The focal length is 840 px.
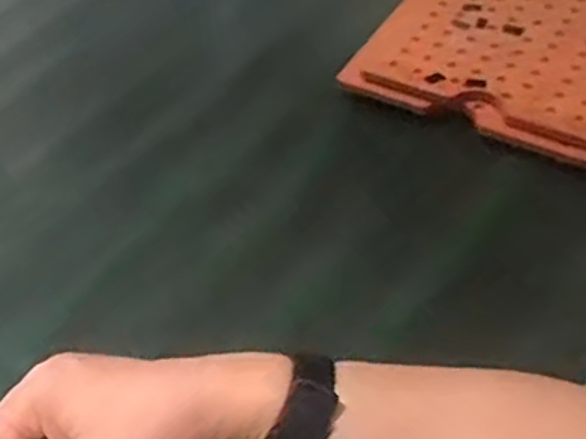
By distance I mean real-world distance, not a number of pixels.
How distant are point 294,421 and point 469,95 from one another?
1.036 feet

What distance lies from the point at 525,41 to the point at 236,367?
37.4cm

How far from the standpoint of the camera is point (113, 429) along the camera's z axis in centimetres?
37.7

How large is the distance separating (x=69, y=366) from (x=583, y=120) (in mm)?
384

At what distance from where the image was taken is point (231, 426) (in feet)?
1.271

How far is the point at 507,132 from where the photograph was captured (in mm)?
600

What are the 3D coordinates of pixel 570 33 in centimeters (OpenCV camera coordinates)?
(19.9, -13.4, 64.5)

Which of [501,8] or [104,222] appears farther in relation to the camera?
[501,8]

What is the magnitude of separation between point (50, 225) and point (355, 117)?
0.775 feet

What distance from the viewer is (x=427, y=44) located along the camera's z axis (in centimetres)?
65.6

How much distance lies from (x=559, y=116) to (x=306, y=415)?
31.4cm

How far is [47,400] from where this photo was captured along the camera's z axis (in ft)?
1.240

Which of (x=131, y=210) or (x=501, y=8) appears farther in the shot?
(x=501, y=8)

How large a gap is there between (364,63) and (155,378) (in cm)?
34.2

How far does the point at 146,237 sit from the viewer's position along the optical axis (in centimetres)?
56.0

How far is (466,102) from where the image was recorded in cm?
61.5

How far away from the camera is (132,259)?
1.811 feet

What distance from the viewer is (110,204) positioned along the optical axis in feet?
1.839

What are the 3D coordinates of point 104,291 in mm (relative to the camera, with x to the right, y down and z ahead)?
(-124, 47, 536)

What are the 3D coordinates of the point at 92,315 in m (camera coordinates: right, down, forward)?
(-0.129, 0.062, 0.525)
